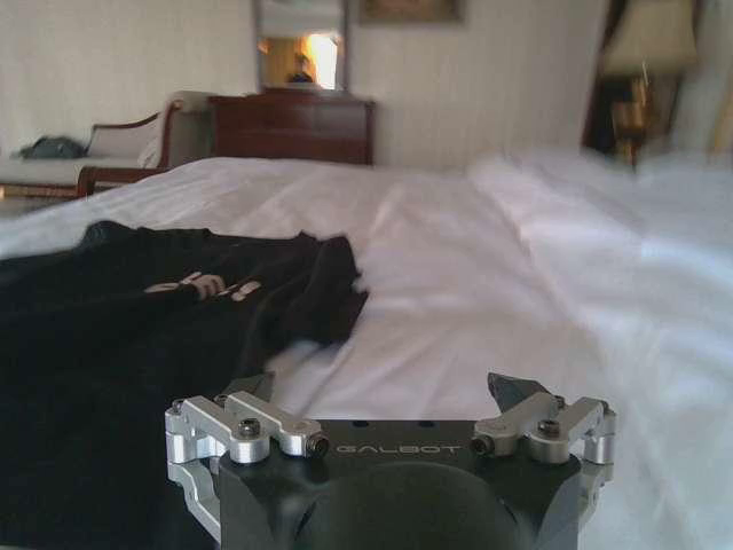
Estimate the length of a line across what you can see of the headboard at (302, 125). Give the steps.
Real size ≈ 110.1 cm
Edge pixels: (214, 120), (372, 130)
Apparent size = √((372 − 214)² + (130 − 120)²) = 158 px
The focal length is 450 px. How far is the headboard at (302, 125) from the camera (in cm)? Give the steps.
Depth = focal length × real size / apparent size = 450 × 110.1 / 158 = 313.6 cm
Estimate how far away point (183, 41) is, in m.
3.354
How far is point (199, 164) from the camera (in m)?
1.587
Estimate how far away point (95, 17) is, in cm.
335.6
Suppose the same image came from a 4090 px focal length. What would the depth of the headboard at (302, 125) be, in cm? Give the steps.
Depth = focal length × real size / apparent size = 4090 × 110.1 / 158 = 2850.1 cm
